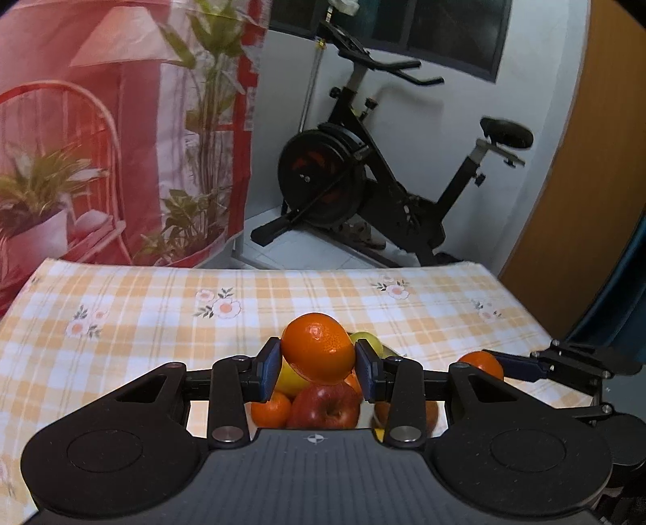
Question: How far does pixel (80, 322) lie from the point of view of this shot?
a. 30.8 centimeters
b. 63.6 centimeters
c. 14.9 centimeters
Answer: a.

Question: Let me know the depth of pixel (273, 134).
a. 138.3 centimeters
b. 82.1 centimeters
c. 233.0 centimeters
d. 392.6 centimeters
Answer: a.

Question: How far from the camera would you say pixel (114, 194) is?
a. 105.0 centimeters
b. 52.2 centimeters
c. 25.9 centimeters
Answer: b.

